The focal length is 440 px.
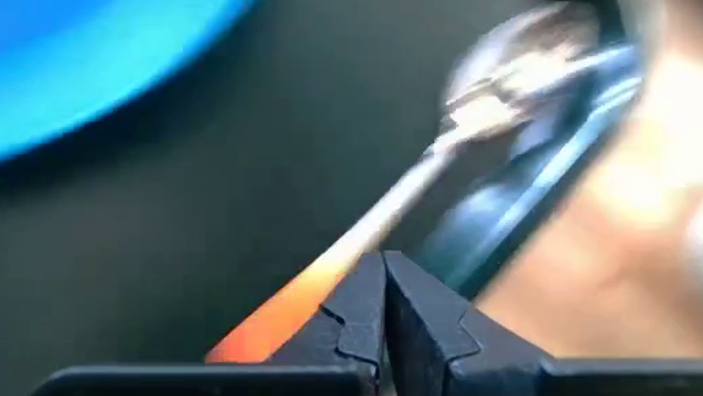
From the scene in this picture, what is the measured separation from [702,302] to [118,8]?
0.24 meters

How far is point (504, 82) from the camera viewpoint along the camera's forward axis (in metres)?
0.17

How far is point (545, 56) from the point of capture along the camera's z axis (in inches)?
7.05

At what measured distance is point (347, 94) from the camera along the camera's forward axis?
16.6 centimetres

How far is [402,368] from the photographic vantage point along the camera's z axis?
0.08 meters

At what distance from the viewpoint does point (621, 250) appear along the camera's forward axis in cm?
17.5

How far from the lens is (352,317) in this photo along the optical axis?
71mm

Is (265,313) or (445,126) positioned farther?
(445,126)

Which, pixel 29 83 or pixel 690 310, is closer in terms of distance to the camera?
pixel 29 83

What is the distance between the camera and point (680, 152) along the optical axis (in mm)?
193

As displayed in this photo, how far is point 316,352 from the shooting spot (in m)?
0.06

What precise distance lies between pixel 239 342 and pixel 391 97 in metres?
0.10

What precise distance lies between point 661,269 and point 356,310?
0.528ft

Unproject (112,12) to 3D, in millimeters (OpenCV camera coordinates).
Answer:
(-80, -62, 146)

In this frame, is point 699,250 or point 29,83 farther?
point 699,250

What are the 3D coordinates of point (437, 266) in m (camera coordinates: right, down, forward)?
(0.028, 0.023, 0.146)

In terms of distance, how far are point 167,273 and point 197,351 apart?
0.085ft

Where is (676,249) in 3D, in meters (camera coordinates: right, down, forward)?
(0.131, 0.021, 0.180)

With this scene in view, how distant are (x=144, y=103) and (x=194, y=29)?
0.03m

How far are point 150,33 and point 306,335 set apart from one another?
0.417 ft

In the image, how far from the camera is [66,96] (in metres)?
0.14
